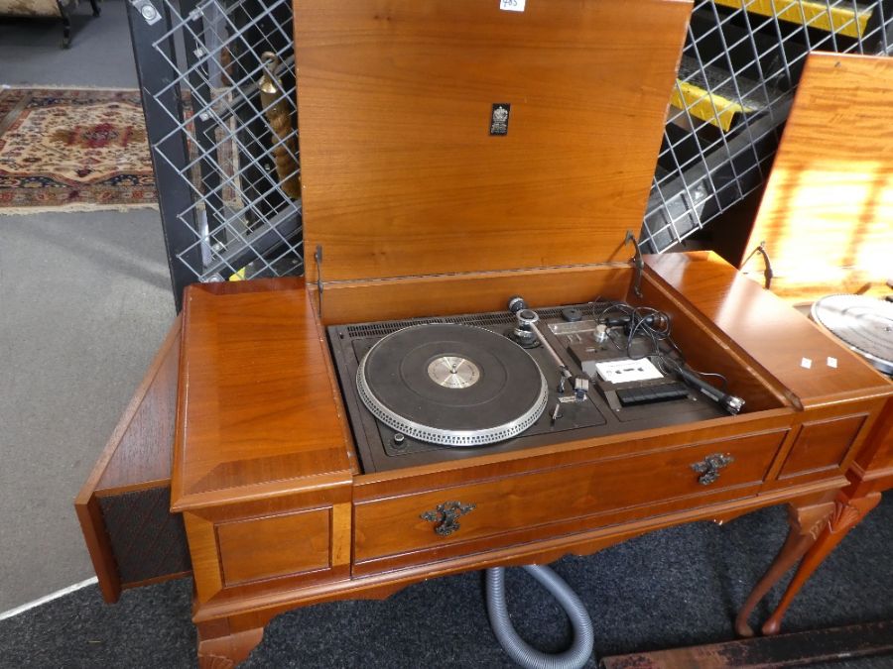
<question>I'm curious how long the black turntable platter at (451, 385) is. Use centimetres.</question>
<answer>31cm</answer>
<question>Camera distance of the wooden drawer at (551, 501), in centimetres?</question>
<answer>138cm</answer>
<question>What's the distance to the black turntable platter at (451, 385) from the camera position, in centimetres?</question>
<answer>145cm</answer>
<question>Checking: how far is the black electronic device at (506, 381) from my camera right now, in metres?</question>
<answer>1.45m</answer>
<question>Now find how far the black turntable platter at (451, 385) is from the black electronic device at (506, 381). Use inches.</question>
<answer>3in</answer>
